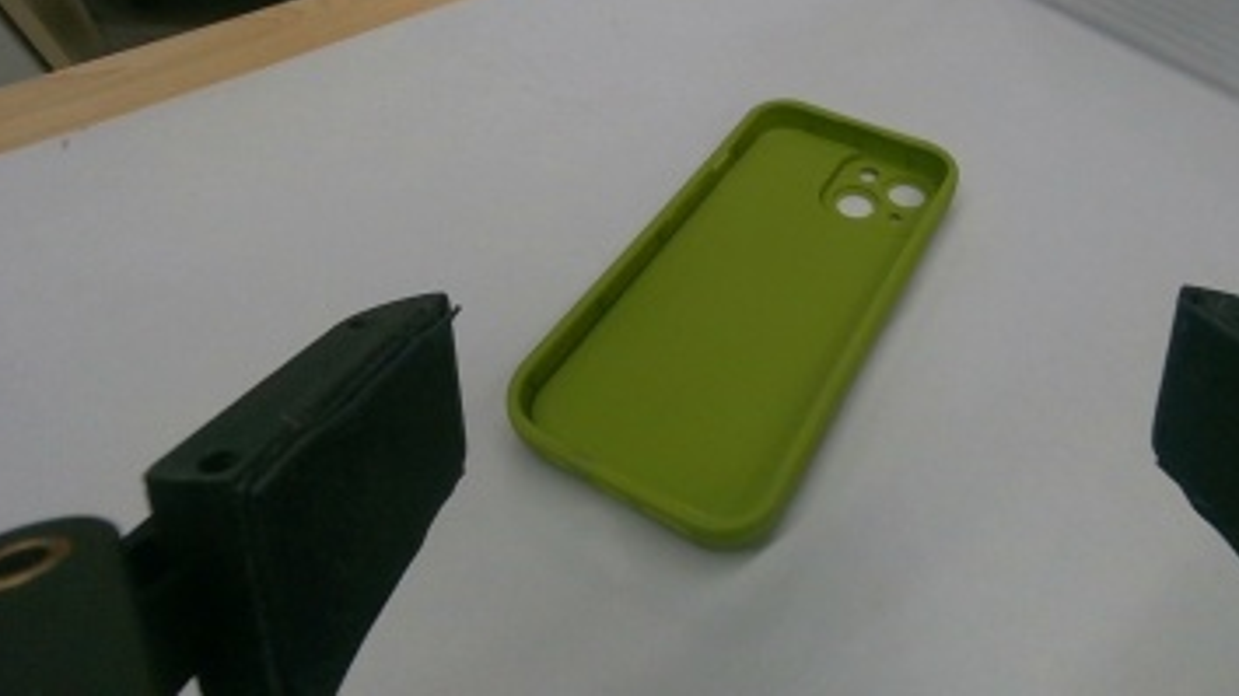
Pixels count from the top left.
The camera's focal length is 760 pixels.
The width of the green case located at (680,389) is 3.0 inches.
